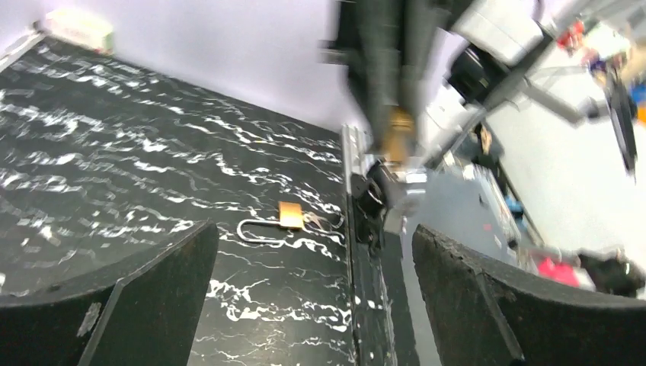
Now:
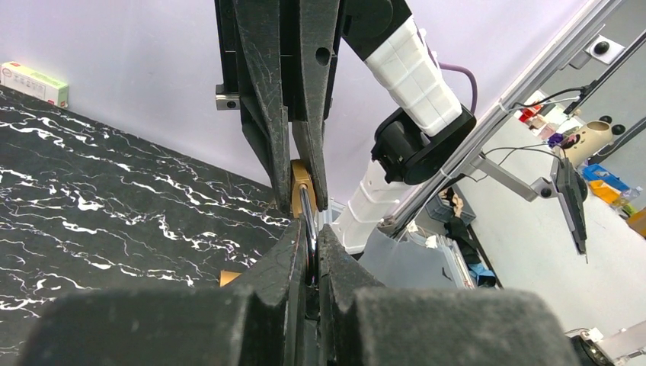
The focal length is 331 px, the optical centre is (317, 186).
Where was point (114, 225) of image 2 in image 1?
[179, 164]
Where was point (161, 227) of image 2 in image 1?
[220, 164]
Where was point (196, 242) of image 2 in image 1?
[252, 177]
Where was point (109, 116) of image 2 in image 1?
[153, 61]
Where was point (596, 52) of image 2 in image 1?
out of view
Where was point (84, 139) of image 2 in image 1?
[135, 85]
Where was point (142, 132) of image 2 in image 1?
[186, 76]
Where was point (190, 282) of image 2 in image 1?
[253, 212]
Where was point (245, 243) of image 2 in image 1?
[296, 177]
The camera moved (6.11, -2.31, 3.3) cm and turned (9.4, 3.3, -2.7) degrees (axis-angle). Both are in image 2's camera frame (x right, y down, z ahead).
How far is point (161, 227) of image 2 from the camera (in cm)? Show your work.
Match in image 1: (220, 164)
Lens distortion: small
With the camera's turn undone = (220, 164) rotated by (-9.4, -3.3, 2.7) degrees = (199, 213)
Parallax in x = 199 - 161 = 38 px
Pixels from centre = 199 - 317 = -118 px
Depth = (focal length * move right - pixels from centre * move ahead) / parallax = (331 * 6.11 - (-118) * 3.3) / 38 = (2022.41 - (-389.4)) / 38 = 2411.81 / 38 = 63.5 cm
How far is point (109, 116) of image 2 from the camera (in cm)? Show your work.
Match in image 1: (153, 61)
Lens distortion: small
With the camera's turn undone = (153, 61) rotated by (-9.4, -3.3, 2.7) degrees = (142, 109)
Parallax in x = 142 - 109 = 33 px
Pixels from centre = 142 - 317 = -175 px
Depth = (focal length * move right - pixels from centre * move ahead) / parallax = (331 * 6.11 - (-175) * 3.3) / 33 = (2022.41 - (-577.5)) / 33 = 2599.91 / 33 = 78.8 cm
